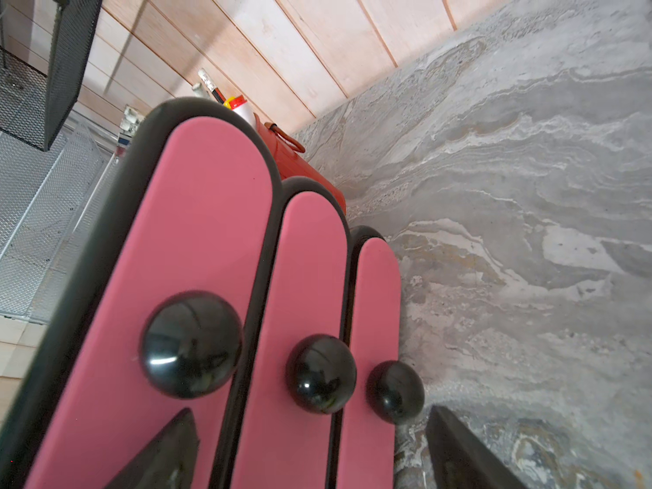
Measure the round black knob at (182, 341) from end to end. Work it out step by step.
Actual span ≈ 2.5 cm
Edge pixels: (146, 331), (237, 358)
Apparent span = sqrt((237 - 146)^2 + (358 - 331)^2) = 95 px
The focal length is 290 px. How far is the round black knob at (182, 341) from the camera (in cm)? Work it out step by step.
Depth = focal length * actual span / apparent span = 290 * 2.5 / 95 = 7.6 cm
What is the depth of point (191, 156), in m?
0.098
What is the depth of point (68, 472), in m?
0.067
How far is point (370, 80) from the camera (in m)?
0.387
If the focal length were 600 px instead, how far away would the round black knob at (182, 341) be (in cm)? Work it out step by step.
Depth = focal length * actual span / apparent span = 600 * 2.5 / 95 = 15.8 cm
